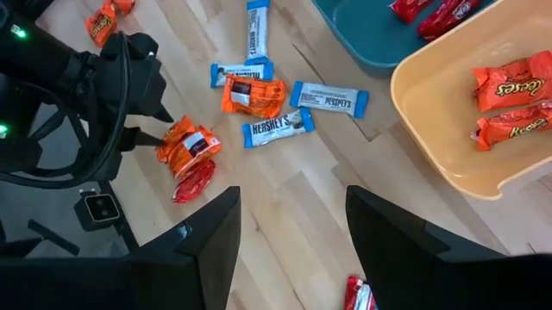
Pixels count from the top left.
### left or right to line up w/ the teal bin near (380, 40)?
right

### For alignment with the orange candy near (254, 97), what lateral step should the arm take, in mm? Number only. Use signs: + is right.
-39

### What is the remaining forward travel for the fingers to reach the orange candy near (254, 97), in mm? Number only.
276

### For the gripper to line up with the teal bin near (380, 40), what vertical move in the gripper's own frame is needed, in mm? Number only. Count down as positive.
-67

